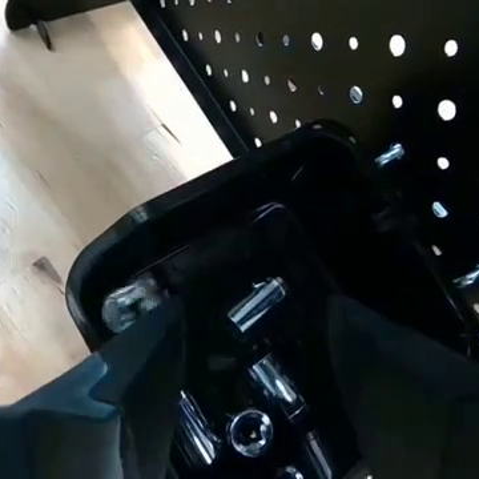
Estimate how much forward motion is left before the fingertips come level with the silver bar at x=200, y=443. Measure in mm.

15mm.

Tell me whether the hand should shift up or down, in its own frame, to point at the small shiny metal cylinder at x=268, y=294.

Down.

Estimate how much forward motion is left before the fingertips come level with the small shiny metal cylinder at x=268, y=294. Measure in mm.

57mm.

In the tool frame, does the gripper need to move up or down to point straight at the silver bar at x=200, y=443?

Down.

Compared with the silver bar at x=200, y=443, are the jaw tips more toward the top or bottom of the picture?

Top.

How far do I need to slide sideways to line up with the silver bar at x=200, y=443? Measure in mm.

Left by 17mm.

